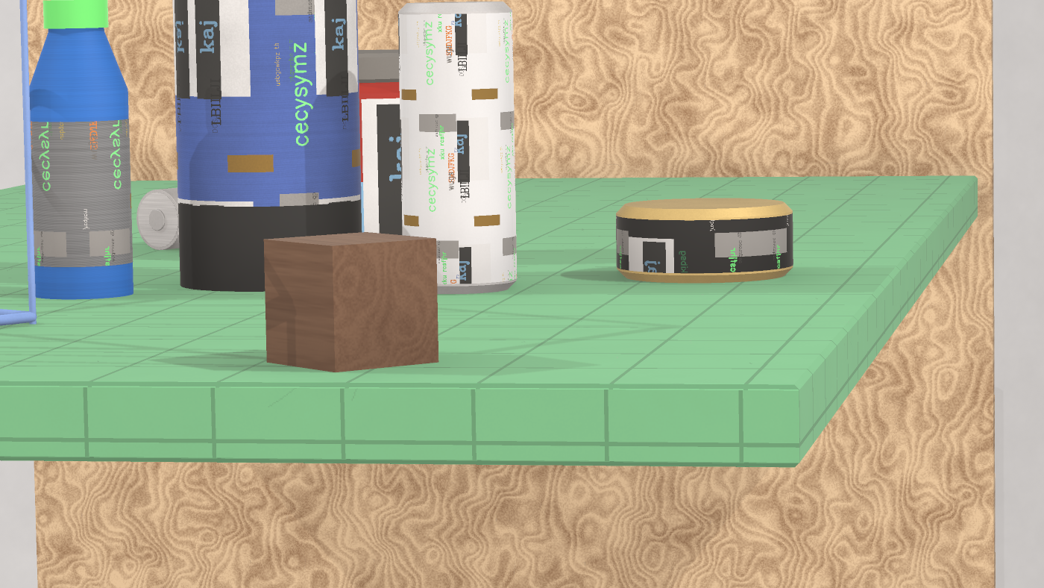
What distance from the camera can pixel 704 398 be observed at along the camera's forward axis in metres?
1.270

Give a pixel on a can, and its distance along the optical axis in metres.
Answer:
(704, 240), 1.664 metres

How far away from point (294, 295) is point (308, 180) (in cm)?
32.4

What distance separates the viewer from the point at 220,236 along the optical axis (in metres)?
1.668

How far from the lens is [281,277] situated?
1352mm

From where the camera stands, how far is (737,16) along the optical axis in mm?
2473

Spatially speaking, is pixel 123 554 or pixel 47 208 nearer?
pixel 47 208

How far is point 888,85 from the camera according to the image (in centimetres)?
245.9

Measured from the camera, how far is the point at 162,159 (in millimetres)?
2557

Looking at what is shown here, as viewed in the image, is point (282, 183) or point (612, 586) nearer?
point (282, 183)

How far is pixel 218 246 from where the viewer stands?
1.669 meters

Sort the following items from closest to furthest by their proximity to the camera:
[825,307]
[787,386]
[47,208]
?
[787,386] → [825,307] → [47,208]

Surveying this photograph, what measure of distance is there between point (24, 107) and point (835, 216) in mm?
692

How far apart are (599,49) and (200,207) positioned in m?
0.855

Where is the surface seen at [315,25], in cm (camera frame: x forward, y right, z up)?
(166.2, -9.7, 12.6)

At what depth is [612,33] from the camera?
98.03 inches

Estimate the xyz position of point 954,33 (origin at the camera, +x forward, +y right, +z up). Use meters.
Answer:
(2.447, 0.299, 0.180)

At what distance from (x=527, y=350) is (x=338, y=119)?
12.38 inches
